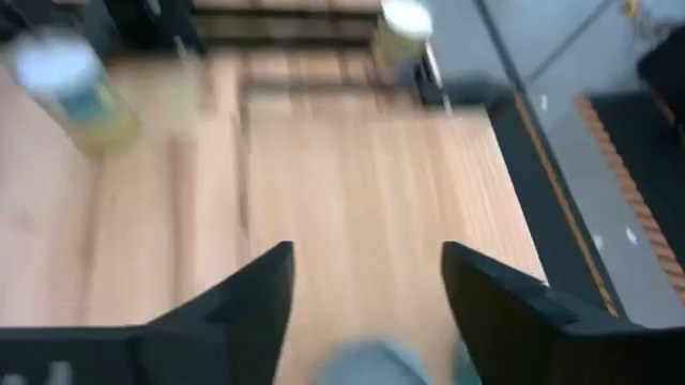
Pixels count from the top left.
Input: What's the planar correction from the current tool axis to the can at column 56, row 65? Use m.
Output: left by 0.260 m and up by 0.055 m
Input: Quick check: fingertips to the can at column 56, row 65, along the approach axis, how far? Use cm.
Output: 22.7 cm
